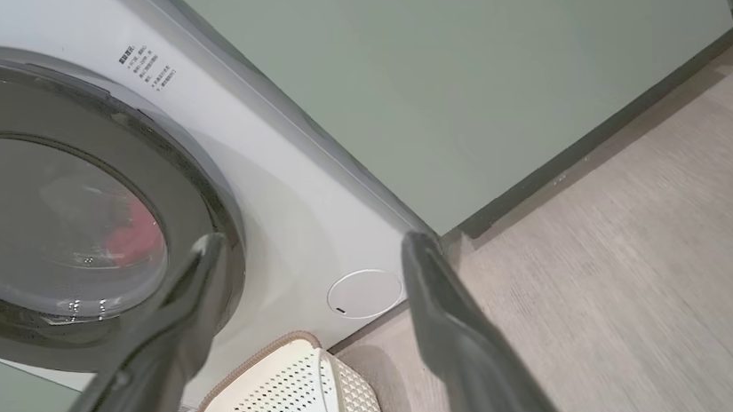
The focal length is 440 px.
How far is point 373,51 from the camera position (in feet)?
1.571

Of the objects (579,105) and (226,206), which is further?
(579,105)

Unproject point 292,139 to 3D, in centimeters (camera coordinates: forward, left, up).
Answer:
(50.7, 8.7, 7.8)

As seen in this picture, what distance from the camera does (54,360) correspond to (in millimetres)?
605

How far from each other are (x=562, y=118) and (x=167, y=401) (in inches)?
23.71

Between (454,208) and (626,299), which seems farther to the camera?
(454,208)

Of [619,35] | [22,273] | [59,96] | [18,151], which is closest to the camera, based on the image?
[59,96]

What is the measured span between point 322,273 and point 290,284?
0.050 metres

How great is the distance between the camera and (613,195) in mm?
637

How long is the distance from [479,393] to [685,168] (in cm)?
65.4

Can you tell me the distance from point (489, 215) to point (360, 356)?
323mm

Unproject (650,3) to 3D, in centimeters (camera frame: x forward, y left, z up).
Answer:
(51.7, -31.4, 22.5)

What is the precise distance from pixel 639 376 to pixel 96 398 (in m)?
0.566

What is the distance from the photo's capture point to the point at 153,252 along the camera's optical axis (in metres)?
0.634

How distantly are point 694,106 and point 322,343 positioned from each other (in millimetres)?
650

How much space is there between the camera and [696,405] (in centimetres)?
44.7

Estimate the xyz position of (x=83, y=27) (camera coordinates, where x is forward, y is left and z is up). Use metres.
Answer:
(0.386, 0.271, 0.172)

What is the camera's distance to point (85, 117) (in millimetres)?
405

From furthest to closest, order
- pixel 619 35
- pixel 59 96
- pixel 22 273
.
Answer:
pixel 22 273, pixel 619 35, pixel 59 96

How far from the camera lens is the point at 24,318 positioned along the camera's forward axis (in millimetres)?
579

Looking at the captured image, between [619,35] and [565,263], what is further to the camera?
[565,263]

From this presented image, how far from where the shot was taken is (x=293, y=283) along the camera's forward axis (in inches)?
25.41

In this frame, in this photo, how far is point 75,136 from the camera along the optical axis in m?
0.425
